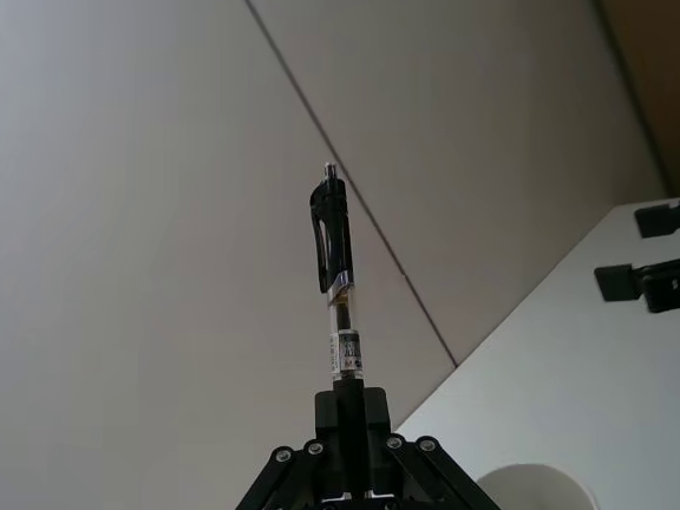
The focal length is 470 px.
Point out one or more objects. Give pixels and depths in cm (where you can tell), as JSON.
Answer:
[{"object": "black clip pen", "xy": [332, 269]}, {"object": "white paper cup", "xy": [542, 502], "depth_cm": 29.0}]

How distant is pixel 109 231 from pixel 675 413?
537 millimetres

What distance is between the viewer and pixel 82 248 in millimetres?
425

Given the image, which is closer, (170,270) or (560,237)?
(170,270)

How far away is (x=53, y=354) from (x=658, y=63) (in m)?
0.915

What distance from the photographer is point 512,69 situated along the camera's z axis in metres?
0.690

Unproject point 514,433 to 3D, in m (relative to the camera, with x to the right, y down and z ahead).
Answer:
(0.179, 0.184, 0.481)

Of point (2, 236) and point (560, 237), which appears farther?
point (560, 237)

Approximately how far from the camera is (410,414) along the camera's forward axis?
59.2 centimetres

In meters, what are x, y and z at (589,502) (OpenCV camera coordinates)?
(0.136, 0.135, 0.256)

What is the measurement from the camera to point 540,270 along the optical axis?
0.719 meters

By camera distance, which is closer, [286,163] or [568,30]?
[286,163]

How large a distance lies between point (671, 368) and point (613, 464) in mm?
125

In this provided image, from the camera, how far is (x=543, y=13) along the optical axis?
719mm

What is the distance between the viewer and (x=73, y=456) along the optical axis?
1.356ft

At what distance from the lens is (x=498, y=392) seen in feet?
1.793

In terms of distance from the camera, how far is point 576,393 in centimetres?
48.6

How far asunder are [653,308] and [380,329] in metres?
0.369
